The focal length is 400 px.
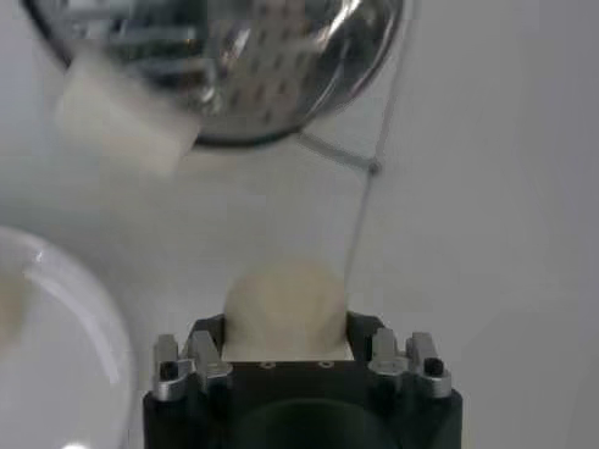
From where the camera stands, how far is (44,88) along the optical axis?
392mm

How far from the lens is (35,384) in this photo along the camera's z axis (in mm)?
366

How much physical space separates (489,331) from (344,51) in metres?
0.530

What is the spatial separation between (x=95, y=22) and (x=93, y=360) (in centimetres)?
31.0

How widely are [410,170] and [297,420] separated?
0.543 meters

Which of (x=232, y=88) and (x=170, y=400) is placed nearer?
(x=170, y=400)

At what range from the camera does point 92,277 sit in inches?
15.06

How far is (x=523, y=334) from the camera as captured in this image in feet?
2.347

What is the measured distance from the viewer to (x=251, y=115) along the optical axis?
0.344 meters

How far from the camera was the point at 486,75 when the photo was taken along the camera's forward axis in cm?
71.0

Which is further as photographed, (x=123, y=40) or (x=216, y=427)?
(x=123, y=40)

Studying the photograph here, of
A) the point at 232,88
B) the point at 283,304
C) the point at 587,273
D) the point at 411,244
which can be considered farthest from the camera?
the point at 587,273

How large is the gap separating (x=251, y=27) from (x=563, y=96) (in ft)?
2.321

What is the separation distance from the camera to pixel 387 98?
612 millimetres

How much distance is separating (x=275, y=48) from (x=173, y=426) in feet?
1.060

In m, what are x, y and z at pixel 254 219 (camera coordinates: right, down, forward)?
(-0.057, -0.007, 0.497)

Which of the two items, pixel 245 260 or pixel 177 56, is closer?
pixel 177 56

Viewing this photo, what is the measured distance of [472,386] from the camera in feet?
2.154

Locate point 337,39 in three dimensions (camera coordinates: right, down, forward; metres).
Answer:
(0.033, -0.167, 0.369)

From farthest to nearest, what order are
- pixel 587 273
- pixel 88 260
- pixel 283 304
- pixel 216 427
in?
pixel 587 273, pixel 88 260, pixel 283 304, pixel 216 427

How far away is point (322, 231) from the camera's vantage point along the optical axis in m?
0.544

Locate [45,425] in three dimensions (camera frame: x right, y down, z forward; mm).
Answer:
(-248, 196, 368)

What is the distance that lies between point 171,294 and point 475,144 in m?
0.544
